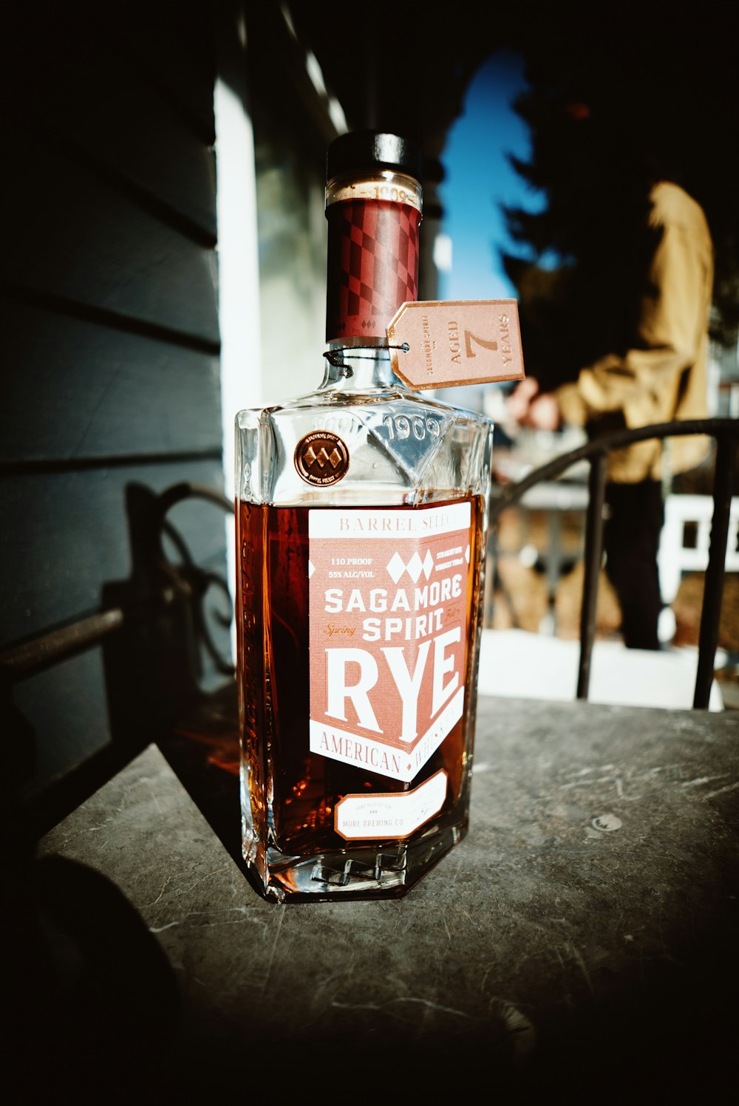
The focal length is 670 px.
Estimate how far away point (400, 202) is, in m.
0.24
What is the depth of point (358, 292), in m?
0.24
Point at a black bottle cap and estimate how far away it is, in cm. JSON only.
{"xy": [373, 154], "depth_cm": 23.2}
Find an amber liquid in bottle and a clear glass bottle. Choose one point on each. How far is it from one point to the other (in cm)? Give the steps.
Amber liquid in bottle: at (290, 685), depth: about 25.4 cm
Clear glass bottle: at (358, 580), depth: about 24.2 cm
Difference in the image plane: about 4.8 cm
Depth difference = 25.4 - 24.2 = 1.2 cm
Straight-line distance = sqrt(difference in the image plane^2 + depth difference^2) = sqrt(4.8^2 + 1.2^2) = 4.9 cm
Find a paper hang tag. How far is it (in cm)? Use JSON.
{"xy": [456, 343], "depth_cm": 26.5}
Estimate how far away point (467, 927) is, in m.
0.23
